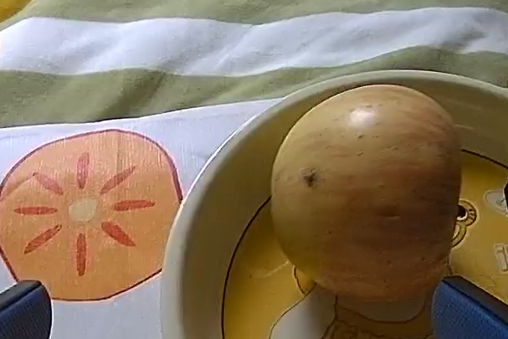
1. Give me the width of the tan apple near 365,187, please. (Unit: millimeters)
Looks like 60 mm.
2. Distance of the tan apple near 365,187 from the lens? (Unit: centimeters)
Roughly 18.1 cm.
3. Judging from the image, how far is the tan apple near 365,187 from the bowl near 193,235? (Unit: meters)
~0.063 m
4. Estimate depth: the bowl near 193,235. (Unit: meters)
Estimated at 0.211 m.
